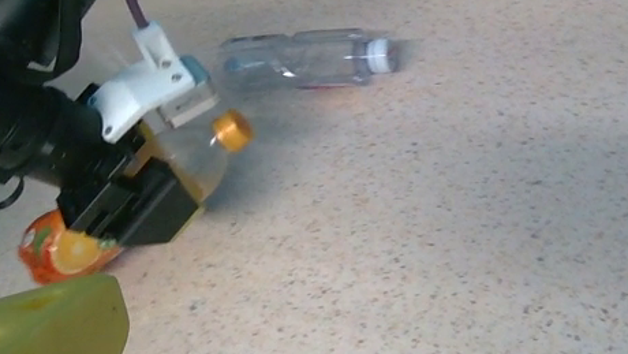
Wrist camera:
How wide is the gold cap from the gripper's point of view?
0.025 meters
Let me know the depth of the gold cap.
Options: 0.216 meters | 0.401 meters
0.401 meters
How far into the scene is the bottle at <310, 59>, counting from the camera?
Options: 1.028 meters | 0.510 meters | 2.070 meters
0.510 meters
